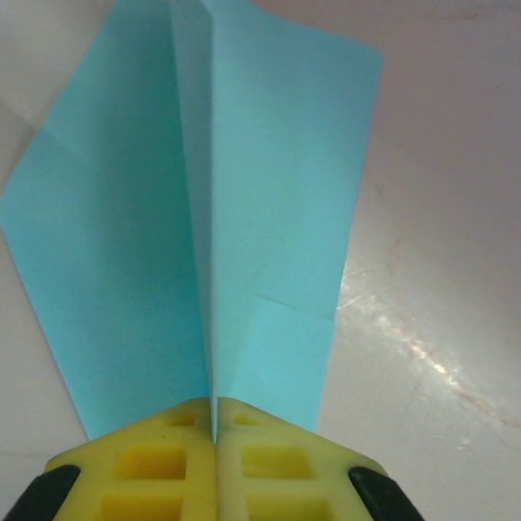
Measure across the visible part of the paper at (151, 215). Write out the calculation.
Physical span ≈ 10.0 cm
Edges: (6, 189), (346, 250)
Span in pixels = sqrt((346 - 6)^2 + (250 - 189)^2) = 345 px
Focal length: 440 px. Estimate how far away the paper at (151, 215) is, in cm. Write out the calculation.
Depth = focal length * physical span / span in pixels = 440 * 10.0 / 345 = 12.8 cm
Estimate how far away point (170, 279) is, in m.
0.118
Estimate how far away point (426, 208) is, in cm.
13.6
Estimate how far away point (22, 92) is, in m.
0.137
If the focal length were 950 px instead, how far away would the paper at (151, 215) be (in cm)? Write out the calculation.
Depth = focal length * physical span / span in pixels = 950 * 10.0 / 345 = 27.5 cm
